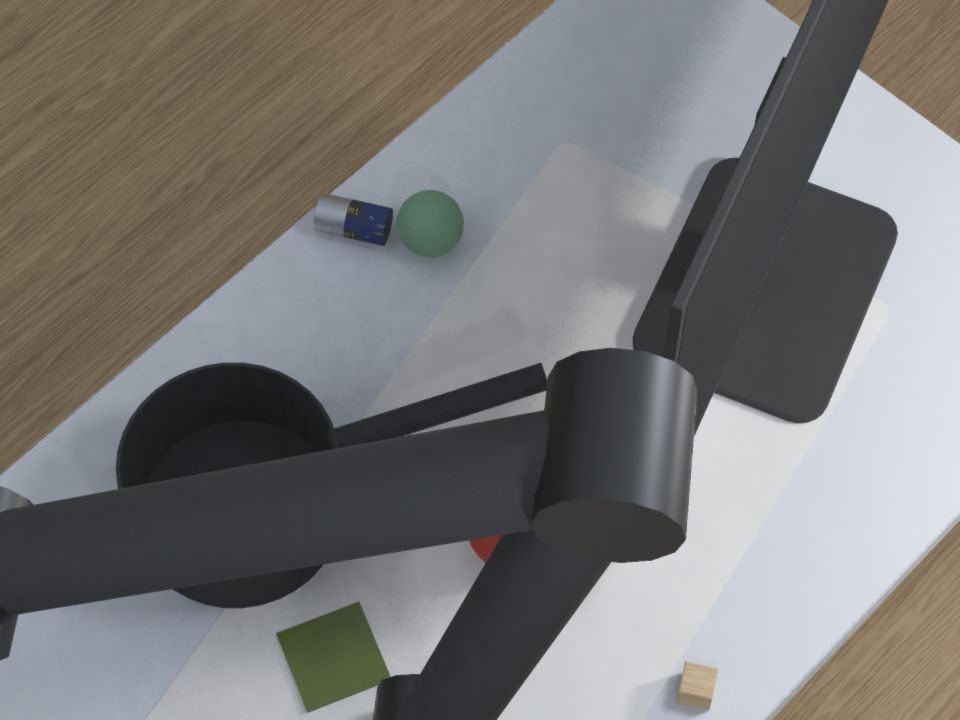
Edge to edge, the ball spans 0.05m.
The estimated width of the tile seen at (333, 656) is 0.07m.
The battery has a width of 0.03m.
The actual length of the battery is close to 0.07m.
